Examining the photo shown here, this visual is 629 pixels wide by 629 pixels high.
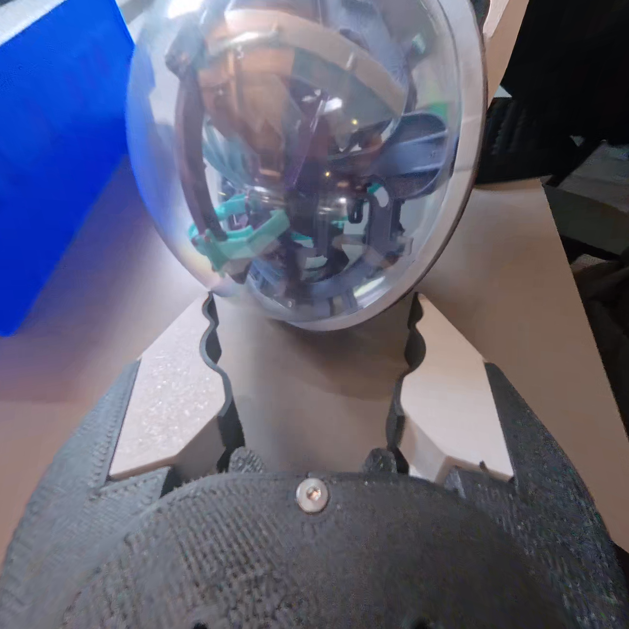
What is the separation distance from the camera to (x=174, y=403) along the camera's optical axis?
0.072m

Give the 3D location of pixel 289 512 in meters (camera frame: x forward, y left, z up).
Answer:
(0.048, 0.005, -0.036)

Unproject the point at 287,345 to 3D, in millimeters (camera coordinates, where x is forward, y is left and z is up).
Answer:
(185, 19, -22)

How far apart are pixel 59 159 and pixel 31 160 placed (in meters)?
0.025

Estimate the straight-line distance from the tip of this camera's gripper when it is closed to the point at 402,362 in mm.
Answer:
84

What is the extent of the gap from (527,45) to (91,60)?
35.5 cm

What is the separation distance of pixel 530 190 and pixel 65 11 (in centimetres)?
41.6

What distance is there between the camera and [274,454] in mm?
154

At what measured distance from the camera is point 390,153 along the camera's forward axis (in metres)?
0.091

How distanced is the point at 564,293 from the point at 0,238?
1.323 ft

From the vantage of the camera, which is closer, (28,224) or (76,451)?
(76,451)

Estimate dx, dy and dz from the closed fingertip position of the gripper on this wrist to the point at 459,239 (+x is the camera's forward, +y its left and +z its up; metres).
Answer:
(0.087, -0.132, 0.053)

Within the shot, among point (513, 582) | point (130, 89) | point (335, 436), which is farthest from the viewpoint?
point (335, 436)

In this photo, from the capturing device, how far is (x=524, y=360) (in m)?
0.192

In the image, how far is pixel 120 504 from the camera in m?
0.052

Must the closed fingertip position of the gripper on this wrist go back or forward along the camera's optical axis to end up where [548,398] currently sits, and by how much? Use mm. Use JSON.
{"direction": "forward", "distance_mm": 27}

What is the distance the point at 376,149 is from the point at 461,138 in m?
0.028

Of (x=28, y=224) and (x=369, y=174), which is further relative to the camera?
(x=28, y=224)

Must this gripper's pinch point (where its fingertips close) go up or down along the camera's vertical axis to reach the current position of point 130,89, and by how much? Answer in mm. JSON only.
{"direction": "up", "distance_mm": 64}

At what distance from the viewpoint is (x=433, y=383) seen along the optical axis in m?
0.079

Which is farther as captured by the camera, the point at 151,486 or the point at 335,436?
the point at 335,436

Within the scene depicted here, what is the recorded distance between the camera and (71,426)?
15.4 cm

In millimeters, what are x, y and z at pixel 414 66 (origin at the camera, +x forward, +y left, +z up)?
(82, -31, 78)

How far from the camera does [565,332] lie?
0.669ft

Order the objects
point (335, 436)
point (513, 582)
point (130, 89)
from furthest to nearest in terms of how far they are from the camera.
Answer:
1. point (335, 436)
2. point (130, 89)
3. point (513, 582)

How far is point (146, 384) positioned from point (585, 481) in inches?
9.48

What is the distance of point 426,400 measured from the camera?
0.241ft
